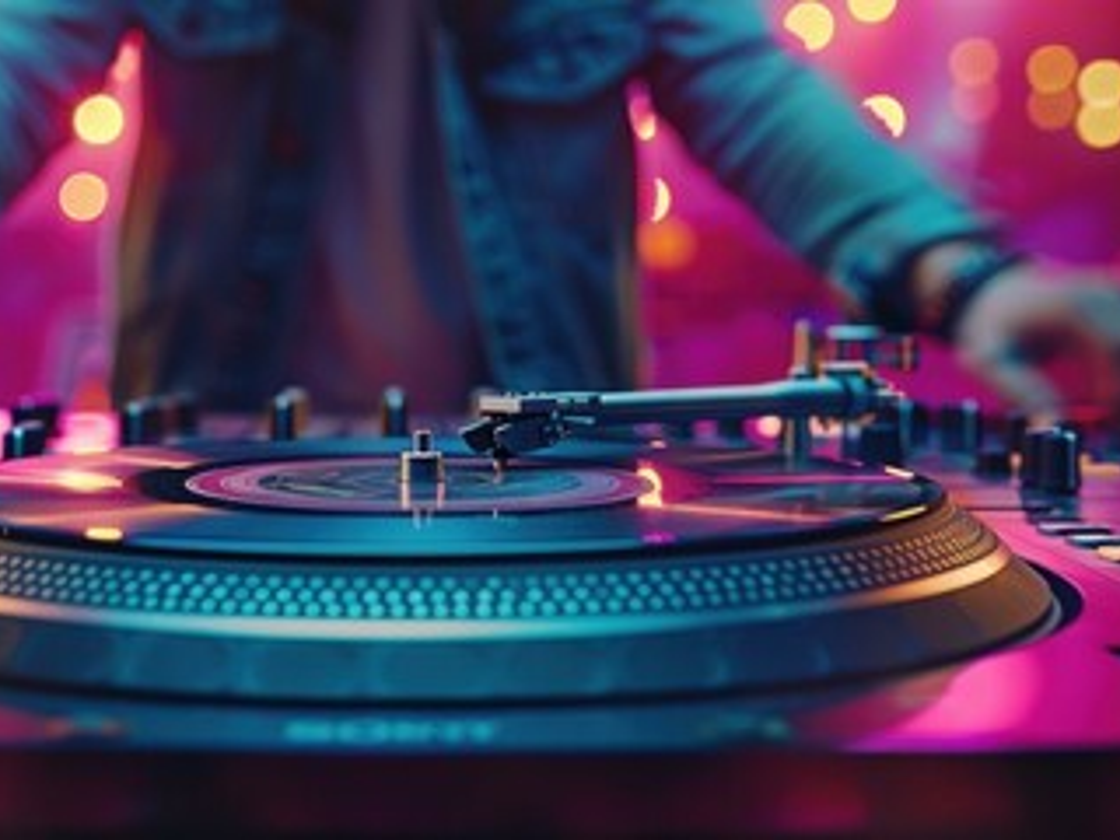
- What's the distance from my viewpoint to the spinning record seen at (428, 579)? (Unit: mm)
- 554 mm
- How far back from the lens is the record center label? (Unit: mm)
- 668 mm
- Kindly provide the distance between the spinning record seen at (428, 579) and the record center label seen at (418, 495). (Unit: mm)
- 115 mm
